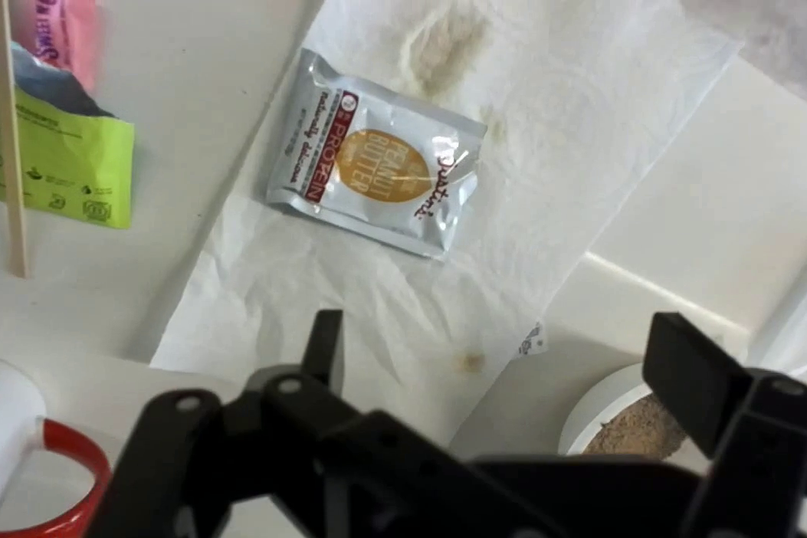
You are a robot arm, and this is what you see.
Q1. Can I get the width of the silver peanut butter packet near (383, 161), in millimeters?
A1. About 68mm

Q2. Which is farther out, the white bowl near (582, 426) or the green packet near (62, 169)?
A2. The white bowl

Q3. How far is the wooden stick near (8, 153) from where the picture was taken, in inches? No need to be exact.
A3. About 9in

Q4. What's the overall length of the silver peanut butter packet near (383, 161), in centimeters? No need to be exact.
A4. About 10cm

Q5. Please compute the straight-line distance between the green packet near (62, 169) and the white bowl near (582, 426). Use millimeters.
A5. About 276mm

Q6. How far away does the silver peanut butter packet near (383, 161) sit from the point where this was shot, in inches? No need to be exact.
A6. About 10in

